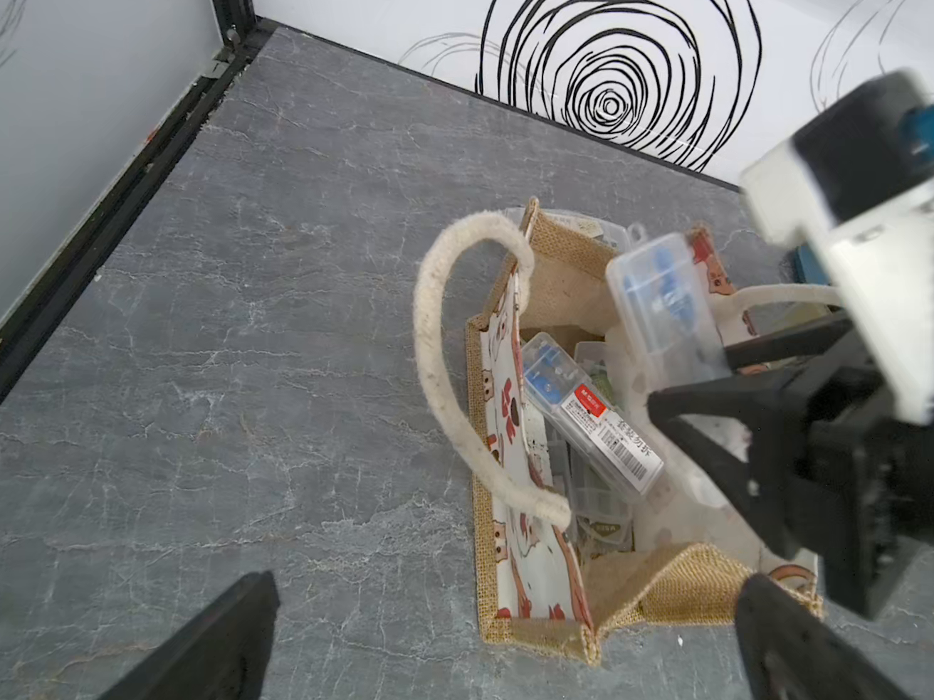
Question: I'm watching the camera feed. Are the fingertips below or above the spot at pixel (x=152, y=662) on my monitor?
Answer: above

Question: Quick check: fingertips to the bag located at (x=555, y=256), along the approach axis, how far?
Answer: 22.3 centimeters

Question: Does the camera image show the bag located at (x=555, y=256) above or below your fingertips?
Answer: above

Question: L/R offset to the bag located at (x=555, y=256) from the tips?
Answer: 3.1 centimeters to the right

